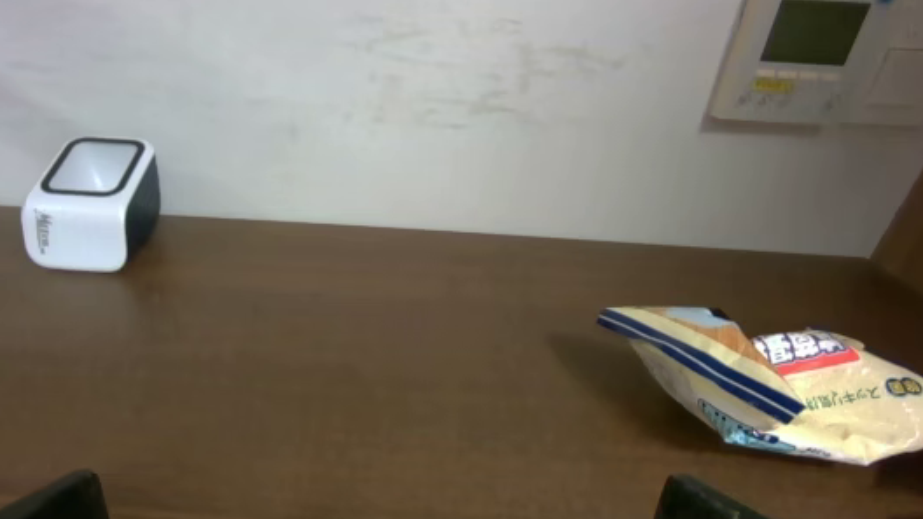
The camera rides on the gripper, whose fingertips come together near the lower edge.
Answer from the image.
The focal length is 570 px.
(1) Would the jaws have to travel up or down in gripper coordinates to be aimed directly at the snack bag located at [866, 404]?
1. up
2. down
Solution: 2.
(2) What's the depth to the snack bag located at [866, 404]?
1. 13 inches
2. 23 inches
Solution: 1.
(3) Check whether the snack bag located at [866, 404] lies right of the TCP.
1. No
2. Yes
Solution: 2.
